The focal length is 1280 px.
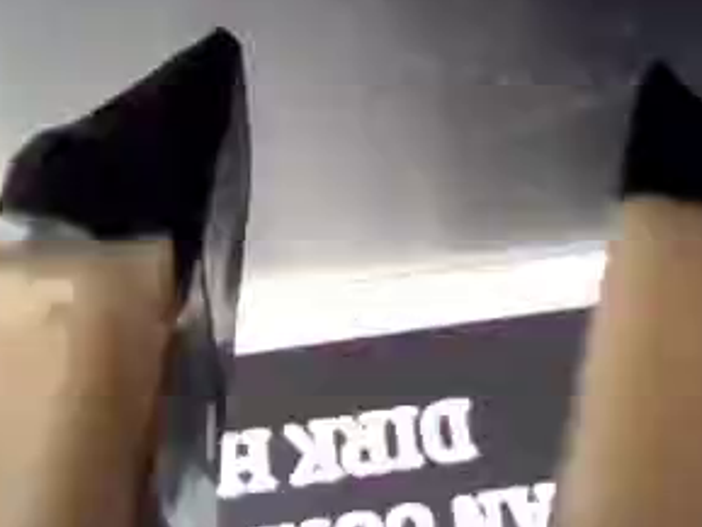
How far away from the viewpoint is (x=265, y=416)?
56.7 cm

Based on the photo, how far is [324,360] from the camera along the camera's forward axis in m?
0.565

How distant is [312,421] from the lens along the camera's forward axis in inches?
22.29

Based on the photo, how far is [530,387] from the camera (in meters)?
0.562

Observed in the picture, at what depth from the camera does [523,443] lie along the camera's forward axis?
1.848 ft
